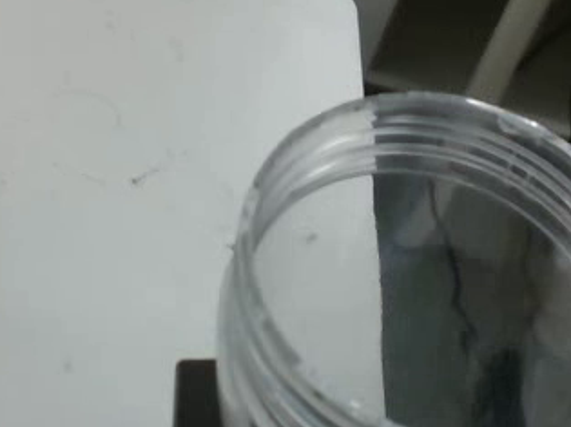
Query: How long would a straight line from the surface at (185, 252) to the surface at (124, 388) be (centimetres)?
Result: about 10.3 cm
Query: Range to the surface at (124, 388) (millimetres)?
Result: about 526 mm
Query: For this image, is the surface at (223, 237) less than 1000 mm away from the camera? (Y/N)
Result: Y
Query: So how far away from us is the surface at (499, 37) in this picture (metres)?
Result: about 1.241 m
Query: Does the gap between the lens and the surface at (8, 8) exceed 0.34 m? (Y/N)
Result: Y
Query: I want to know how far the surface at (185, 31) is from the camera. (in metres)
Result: about 0.746 m
